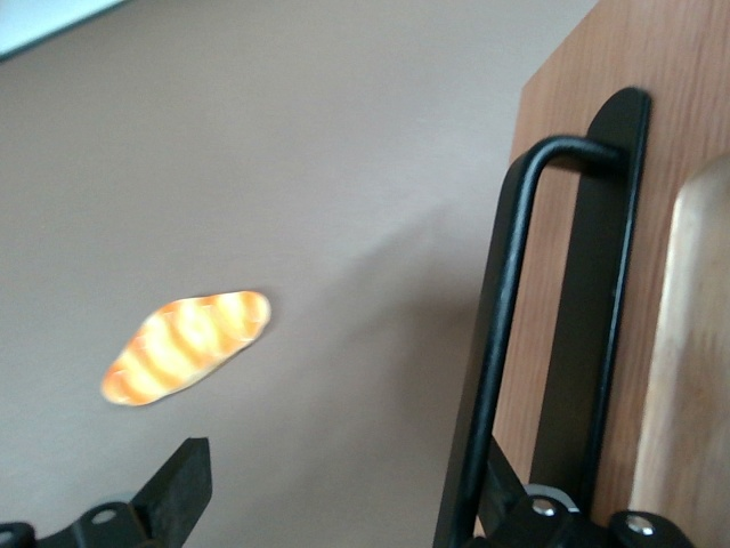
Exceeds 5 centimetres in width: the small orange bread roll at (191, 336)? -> Yes.
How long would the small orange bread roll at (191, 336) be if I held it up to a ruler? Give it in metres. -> It's about 0.135 metres long.
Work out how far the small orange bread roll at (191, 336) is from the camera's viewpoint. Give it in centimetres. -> I'd say 33.9 centimetres.
